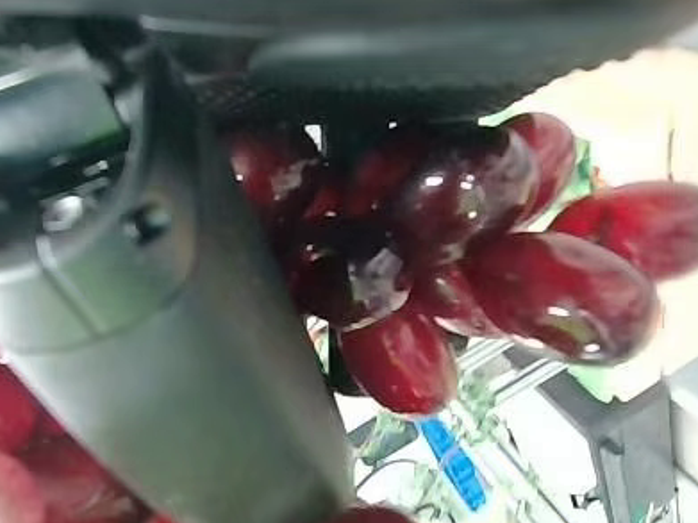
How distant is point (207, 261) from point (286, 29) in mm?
24

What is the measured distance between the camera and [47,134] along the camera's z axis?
1.97 inches

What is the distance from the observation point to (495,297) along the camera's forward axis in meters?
0.094

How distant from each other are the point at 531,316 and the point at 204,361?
56 mm

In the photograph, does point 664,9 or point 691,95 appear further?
point 691,95

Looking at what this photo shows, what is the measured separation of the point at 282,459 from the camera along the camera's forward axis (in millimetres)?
66

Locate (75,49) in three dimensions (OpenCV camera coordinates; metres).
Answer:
(-0.026, -0.020, 0.049)

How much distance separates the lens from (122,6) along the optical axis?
0.046 m

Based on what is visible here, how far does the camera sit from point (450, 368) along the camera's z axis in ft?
0.352

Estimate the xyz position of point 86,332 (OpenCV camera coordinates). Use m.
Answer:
(-0.025, 0.007, 0.049)

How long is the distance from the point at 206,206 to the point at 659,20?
4.8 cm

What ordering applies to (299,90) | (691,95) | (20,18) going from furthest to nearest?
1. (691,95)
2. (299,90)
3. (20,18)

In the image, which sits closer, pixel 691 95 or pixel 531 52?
pixel 531 52

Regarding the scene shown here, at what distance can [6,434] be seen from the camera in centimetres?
7.2

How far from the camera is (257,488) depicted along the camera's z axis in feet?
0.215

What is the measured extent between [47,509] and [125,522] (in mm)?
11

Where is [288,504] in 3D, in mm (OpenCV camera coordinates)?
(-8, 32, 69)

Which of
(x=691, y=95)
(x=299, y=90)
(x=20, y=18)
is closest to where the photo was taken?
(x=20, y=18)

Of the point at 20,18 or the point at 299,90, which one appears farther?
the point at 299,90

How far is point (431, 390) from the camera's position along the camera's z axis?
4.09 inches

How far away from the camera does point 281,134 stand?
0.295 ft
